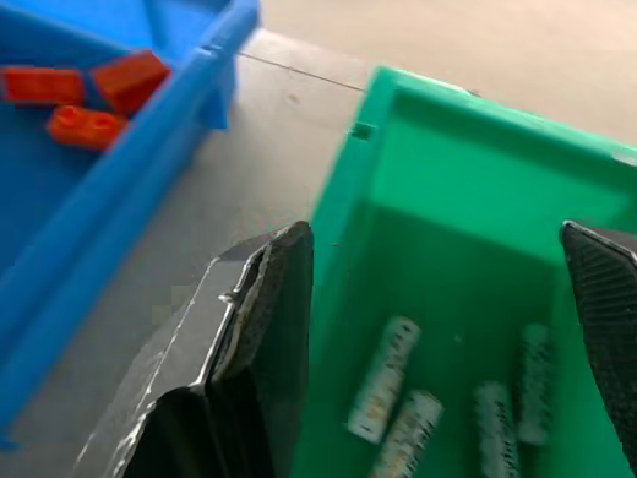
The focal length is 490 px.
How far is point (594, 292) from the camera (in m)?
0.086
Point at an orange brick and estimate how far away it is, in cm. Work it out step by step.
Pixel: (75, 126)
Endpoints: (83, 147), (90, 111)
Size in the image = √((90 − 83)² + (147 − 111)²) = 37 px
Real size ≈ 1.7 cm
Depth = focal length × real size / size in the image = 490 × 1.7 / 37 = 22.5 cm
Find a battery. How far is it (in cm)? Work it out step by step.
Pixel: (402, 451)
Endpoints: (390, 433), (424, 449)
Size in the image = √((424 − 390)² + (449 − 433)²) = 38 px
Real size ≈ 1.4 cm
Depth = focal length × real size / size in the image = 490 × 1.4 / 38 = 18.1 cm
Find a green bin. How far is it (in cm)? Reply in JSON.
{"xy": [391, 224], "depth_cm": 22.0}
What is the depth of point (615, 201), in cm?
17.8
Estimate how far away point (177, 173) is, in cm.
22.0
